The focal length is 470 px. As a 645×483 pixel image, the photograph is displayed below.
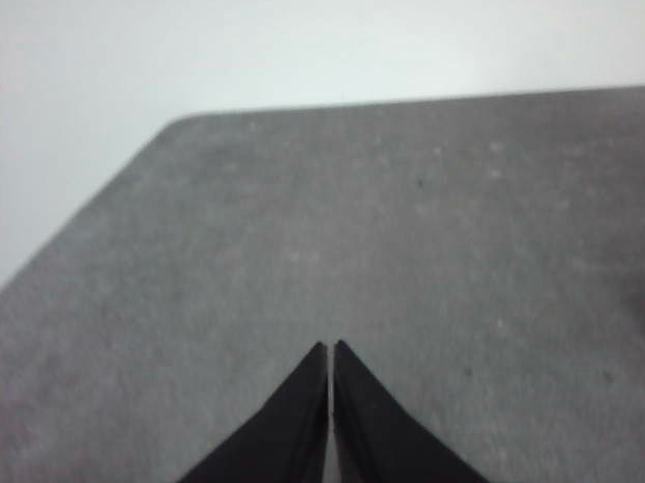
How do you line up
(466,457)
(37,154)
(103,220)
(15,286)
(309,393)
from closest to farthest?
(309,393), (466,457), (15,286), (103,220), (37,154)

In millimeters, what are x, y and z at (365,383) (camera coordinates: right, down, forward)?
(9, 29, 97)

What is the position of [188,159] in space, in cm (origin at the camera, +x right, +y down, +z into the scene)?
(-15.8, -9.8, 56.4)

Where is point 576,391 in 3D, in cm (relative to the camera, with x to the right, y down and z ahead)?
(13.4, 7.9, 24.8)

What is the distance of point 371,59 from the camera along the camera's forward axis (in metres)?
0.66

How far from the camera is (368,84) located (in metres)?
0.68

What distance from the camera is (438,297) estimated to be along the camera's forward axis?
320mm

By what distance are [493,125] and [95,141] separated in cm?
57.9

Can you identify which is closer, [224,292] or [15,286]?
[224,292]

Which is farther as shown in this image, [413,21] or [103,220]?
[413,21]

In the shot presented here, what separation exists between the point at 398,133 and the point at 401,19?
0.17m

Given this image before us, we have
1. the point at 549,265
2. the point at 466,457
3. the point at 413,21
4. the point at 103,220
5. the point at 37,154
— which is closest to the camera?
the point at 466,457

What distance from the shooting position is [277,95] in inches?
27.11

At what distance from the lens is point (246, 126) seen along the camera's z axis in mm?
655

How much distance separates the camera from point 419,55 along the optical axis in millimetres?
654

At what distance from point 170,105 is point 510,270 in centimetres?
55.7

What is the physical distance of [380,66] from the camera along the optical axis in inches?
26.11

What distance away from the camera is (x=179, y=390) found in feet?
0.89

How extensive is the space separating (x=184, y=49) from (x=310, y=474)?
2.218 feet

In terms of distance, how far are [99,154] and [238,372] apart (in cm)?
59.3

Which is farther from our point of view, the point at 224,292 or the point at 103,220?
the point at 103,220

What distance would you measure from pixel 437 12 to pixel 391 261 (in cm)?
42.6

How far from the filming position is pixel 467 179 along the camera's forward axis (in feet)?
1.52
